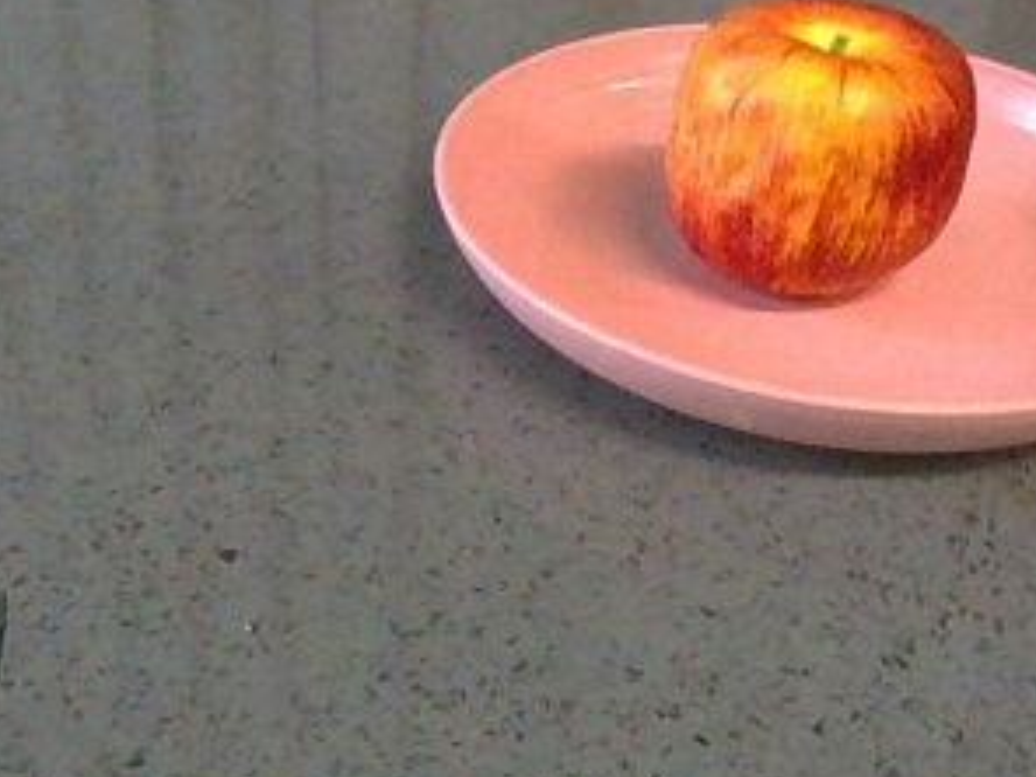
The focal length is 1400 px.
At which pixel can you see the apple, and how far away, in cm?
(820, 145), 30 cm
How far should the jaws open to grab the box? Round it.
I don't see the box anywhere in the frame.
